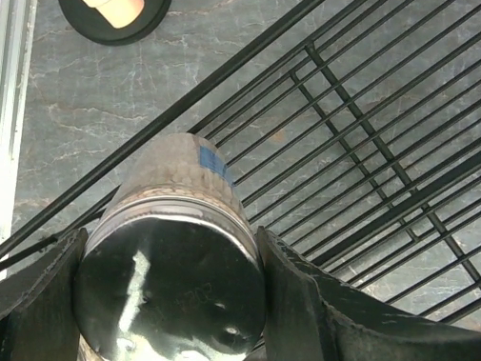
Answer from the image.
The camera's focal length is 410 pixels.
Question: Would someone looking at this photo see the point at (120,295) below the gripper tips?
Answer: Yes.

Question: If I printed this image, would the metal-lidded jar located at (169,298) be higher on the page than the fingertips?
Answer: No.

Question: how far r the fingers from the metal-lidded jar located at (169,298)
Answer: Roughly 36 mm.

